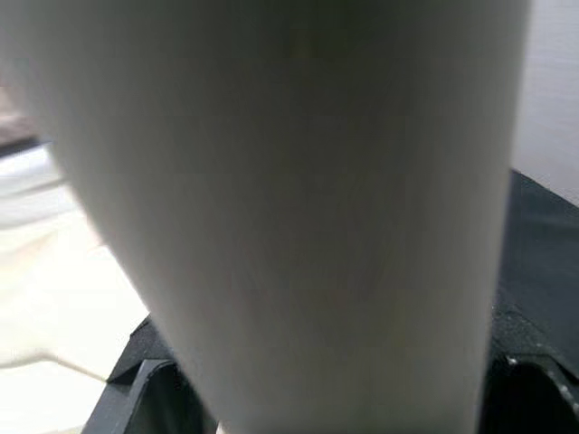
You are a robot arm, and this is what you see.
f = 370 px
Of the spot at pixel <161, 26> and the spot at pixel <140, 346>, nearest the camera position is the spot at pixel <161, 26>.
A string stretched from the spot at pixel <486, 32> to the spot at pixel <398, 88> would measure 4 centimeters.
The photo places the spot at pixel <144, 185> at a depth of 5 centimeters.
Seen from the camera, the spot at pixel <393, 325> lies at a depth of 5 centimeters.
In camera coordinates, the spot at pixel <302, 61> has a depth of 4 centimeters.
The photo places the spot at pixel <486, 32> at a depth of 6 centimeters.
The spot at pixel <161, 26> and the spot at pixel <144, 185> sit about 2 centimeters from each other.
